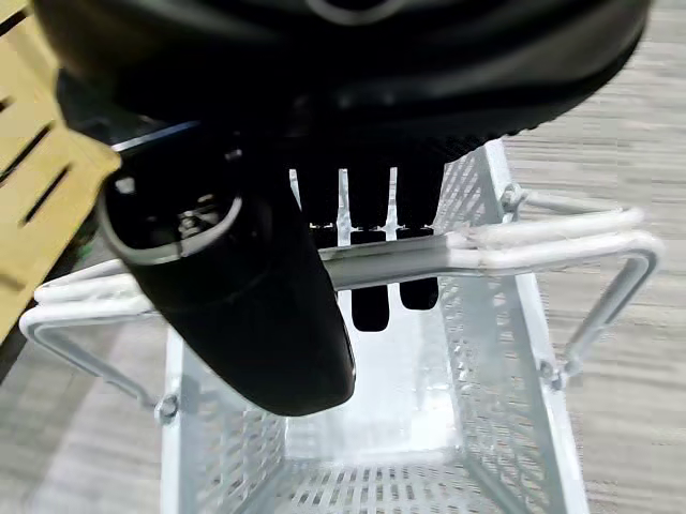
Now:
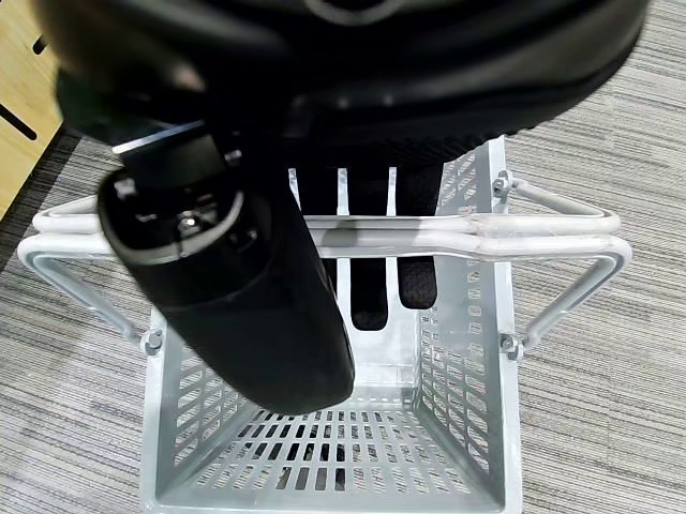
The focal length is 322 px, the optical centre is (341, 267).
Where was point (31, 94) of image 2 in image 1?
[30, 282]
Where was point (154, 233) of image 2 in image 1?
on the gripper
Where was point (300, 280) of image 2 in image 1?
on the gripper
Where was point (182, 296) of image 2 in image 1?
on the gripper
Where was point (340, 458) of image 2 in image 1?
out of view
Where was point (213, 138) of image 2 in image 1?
on the gripper
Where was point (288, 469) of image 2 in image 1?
out of view
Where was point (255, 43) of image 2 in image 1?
on the gripper
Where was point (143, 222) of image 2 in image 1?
on the gripper
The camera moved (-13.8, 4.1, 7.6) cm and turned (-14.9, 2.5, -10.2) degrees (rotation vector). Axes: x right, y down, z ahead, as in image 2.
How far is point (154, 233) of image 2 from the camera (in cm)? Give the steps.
Match in image 1: it moves with the camera, so can't triangulate
Depth by eye: about 5.3 cm
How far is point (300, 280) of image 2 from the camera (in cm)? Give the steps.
Match in image 1: it moves with the camera, so can't triangulate
Depth by eye: about 6.8 cm
